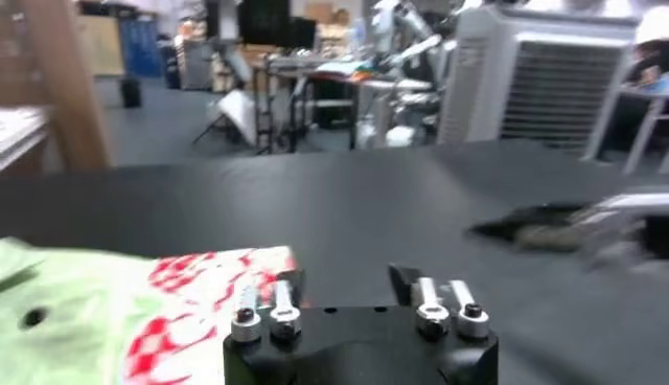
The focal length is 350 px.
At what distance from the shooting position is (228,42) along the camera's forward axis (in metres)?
2.879

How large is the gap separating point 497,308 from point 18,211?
1.844 feet

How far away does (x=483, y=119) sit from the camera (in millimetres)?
1373

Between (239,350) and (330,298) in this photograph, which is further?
(330,298)

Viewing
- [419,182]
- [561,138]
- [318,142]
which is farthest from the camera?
[318,142]

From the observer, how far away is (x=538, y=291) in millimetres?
346

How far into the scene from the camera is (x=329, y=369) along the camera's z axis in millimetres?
141

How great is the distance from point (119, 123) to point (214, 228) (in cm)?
413.9

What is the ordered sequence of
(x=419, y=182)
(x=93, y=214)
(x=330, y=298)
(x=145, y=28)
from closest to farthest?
(x=330, y=298) < (x=93, y=214) < (x=419, y=182) < (x=145, y=28)

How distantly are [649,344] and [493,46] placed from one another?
1.242 metres

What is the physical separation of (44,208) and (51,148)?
0.707 m

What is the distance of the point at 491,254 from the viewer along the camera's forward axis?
1.315 ft

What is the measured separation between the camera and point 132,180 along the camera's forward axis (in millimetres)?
524

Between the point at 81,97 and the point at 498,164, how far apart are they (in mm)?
1052

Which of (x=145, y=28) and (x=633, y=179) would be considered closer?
(x=633, y=179)

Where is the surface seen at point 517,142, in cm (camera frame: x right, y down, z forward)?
(45.8, -12.7, 85.3)

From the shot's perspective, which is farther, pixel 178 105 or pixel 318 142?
pixel 178 105

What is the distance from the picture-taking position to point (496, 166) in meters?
0.681

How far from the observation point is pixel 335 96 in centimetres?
416.4

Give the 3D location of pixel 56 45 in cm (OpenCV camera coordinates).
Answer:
(-74.5, -39.7, 91.3)

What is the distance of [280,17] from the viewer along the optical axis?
207.9 cm

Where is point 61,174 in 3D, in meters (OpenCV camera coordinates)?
(-0.424, -0.030, 0.526)

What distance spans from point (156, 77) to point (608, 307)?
7.780 metres
